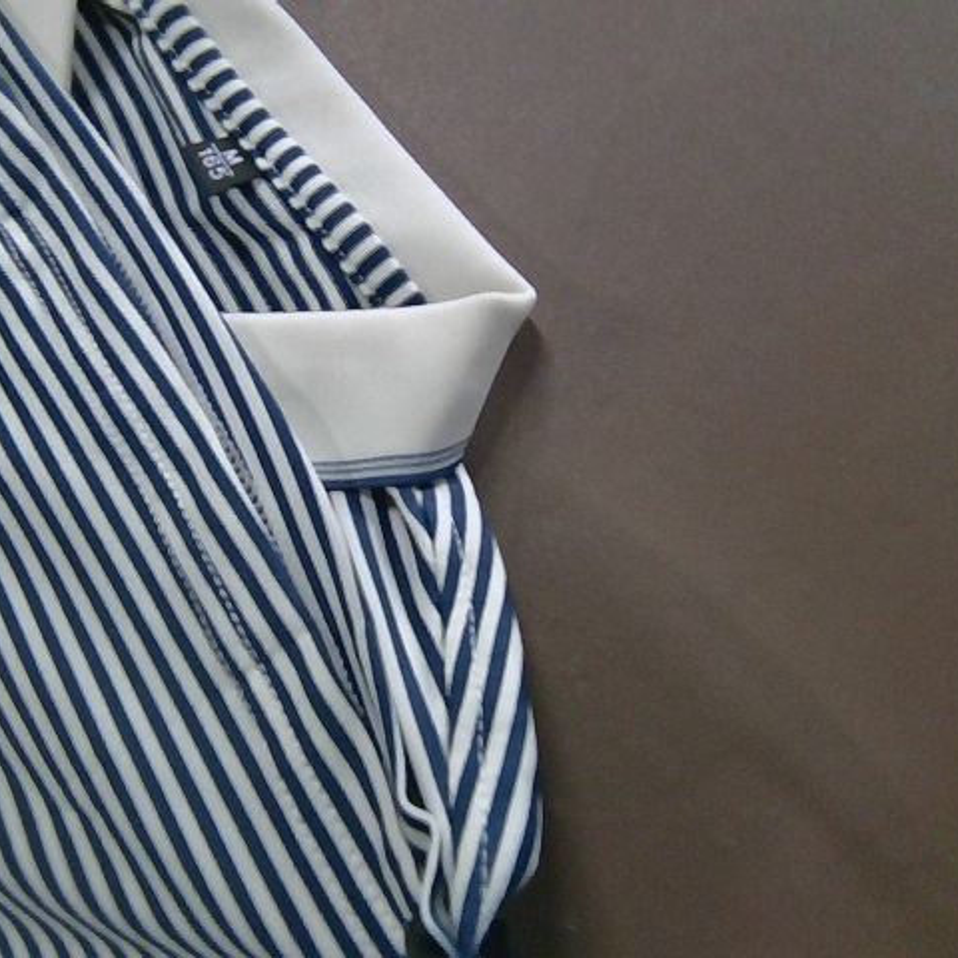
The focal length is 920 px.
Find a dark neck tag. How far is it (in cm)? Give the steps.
Pixel: (222, 164)
Opposite edges: (192, 174), (243, 153)
Apparent span = sqrt((243 - 192)^2 + (174 - 153)^2) = 55 px
Actual span: about 1.4 cm
Depth = focal length * actual span / apparent span = 920 * 1.4 / 55 = 23.4 cm
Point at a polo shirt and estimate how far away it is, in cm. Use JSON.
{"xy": [132, 643], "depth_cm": 20.0}
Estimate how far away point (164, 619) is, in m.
0.199
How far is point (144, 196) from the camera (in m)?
0.220
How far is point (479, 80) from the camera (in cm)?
22.3
